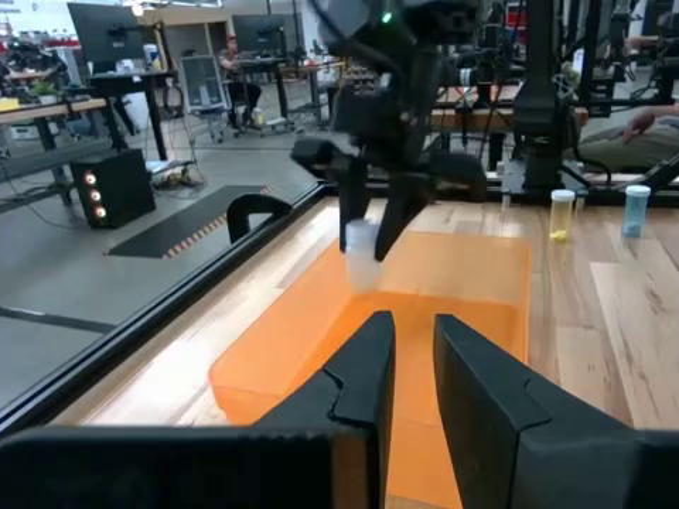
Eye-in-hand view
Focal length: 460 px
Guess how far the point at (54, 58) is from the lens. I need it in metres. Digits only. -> 3.48
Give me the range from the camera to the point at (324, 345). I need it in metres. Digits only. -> 0.41
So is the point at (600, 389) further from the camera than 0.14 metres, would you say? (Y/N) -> Y
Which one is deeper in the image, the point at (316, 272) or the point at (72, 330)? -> point at (72, 330)
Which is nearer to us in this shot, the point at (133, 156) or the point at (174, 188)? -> point at (133, 156)
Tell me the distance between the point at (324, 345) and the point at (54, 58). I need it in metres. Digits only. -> 3.99
